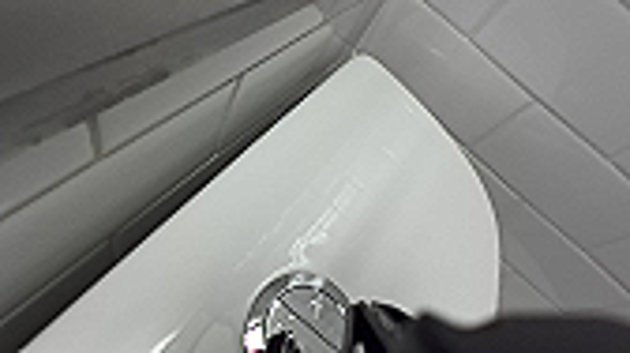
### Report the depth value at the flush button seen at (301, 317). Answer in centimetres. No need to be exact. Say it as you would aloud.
seventeen centimetres

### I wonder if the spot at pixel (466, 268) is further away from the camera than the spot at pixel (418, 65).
no

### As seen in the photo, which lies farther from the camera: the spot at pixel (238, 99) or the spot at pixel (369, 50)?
the spot at pixel (369, 50)

